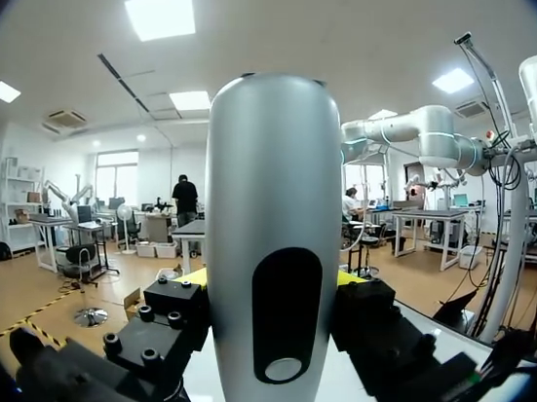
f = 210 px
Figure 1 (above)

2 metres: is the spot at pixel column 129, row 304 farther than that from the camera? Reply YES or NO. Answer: NO.
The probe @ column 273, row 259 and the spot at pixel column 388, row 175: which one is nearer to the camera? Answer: The probe @ column 273, row 259.
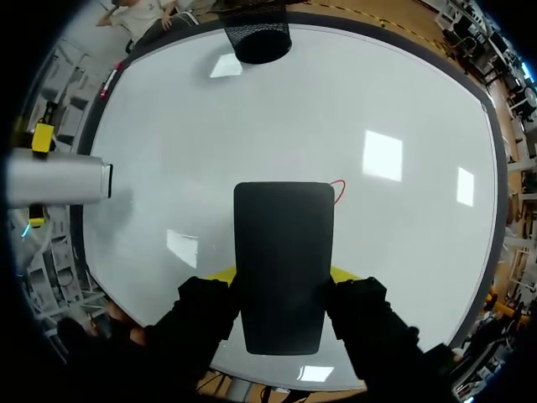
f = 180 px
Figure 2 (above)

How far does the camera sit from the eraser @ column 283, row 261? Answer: 0.08 metres.
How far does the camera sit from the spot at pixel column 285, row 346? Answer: 0.08 metres.
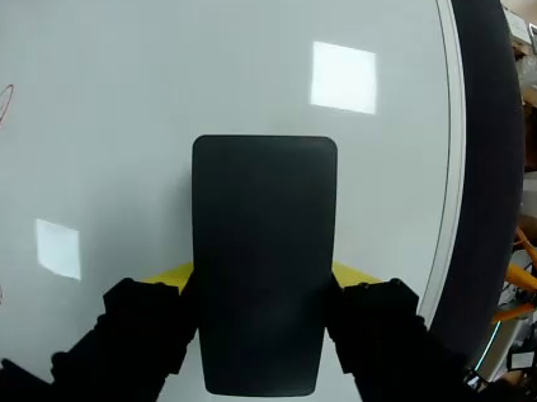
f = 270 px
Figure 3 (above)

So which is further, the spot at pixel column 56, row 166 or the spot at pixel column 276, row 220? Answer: The spot at pixel column 56, row 166.
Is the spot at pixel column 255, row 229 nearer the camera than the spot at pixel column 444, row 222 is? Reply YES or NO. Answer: YES.
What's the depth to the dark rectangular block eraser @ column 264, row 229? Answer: 0.09 metres.
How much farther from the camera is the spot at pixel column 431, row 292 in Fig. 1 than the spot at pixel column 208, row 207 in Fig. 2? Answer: 1.32 metres.
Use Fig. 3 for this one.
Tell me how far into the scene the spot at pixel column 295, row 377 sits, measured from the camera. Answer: 0.09 metres.
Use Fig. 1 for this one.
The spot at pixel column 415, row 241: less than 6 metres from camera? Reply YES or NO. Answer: YES.
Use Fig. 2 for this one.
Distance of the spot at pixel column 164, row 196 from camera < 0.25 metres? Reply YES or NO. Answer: YES.
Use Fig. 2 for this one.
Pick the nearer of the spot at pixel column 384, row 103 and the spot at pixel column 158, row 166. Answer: The spot at pixel column 384, row 103.
